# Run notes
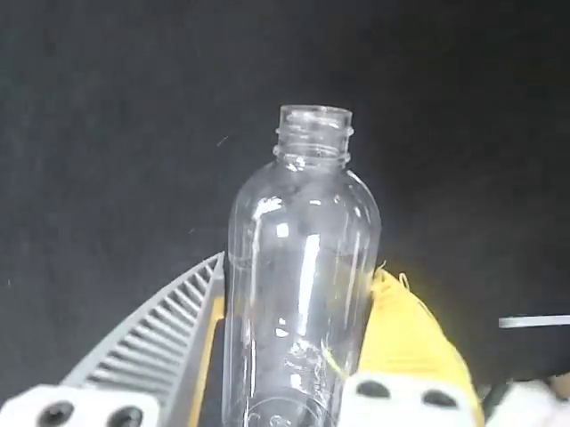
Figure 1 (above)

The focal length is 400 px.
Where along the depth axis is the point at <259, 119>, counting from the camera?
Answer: 153 mm
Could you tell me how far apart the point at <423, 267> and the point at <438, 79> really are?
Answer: 72 mm
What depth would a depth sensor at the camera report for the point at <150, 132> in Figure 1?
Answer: 160 mm
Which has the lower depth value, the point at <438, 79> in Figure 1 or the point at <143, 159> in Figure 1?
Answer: the point at <438, 79> in Figure 1
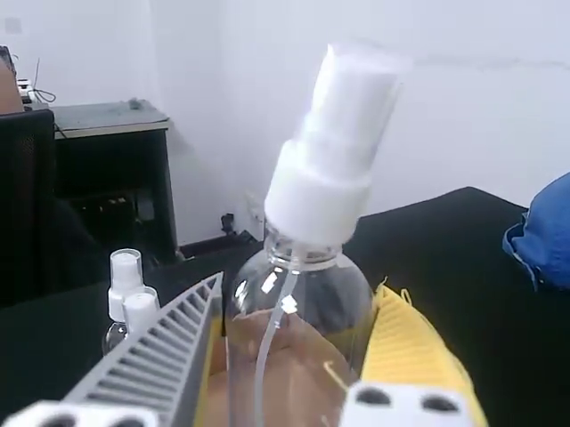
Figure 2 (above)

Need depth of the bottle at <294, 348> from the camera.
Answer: 105 mm
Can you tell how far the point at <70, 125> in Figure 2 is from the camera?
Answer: 1403 mm
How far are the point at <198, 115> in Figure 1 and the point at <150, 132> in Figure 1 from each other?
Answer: 21 mm
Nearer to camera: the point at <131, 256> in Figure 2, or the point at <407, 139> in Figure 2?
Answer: the point at <131, 256> in Figure 2
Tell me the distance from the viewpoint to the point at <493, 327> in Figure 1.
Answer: 168 mm
